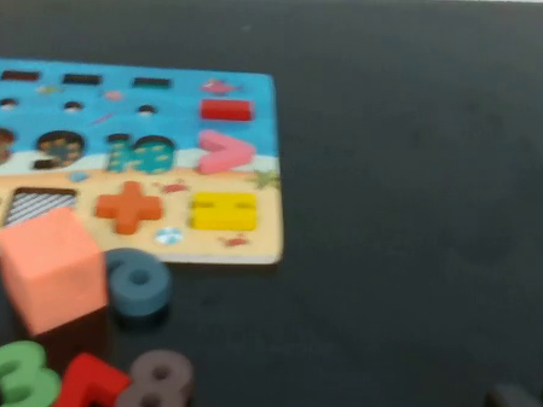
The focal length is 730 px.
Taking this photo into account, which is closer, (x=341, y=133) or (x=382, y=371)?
(x=382, y=371)

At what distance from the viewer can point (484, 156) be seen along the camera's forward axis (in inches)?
15.46

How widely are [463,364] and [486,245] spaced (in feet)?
0.236

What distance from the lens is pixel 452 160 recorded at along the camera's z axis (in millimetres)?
389

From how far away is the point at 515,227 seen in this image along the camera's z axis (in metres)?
0.352

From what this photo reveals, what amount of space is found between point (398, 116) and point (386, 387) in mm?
184

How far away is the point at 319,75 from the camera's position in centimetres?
44.2

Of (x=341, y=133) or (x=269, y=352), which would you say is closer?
(x=269, y=352)

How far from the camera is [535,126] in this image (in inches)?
16.46

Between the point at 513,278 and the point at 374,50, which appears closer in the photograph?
the point at 513,278

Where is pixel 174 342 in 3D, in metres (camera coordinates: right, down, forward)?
(-0.039, 0.056, 0.288)

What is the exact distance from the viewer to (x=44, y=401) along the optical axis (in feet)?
0.843

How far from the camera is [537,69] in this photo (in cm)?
46.5

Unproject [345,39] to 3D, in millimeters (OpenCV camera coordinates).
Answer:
(47, -105, 477)

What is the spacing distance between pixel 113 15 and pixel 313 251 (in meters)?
0.242

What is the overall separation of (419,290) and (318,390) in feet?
0.232

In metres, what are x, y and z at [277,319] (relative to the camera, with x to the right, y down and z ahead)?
(0.003, 0.048, 0.299)

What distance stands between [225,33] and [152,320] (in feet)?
0.779

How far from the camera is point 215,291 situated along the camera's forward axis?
12.14 inches

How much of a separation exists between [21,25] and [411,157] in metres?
0.257

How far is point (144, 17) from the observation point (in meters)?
0.480
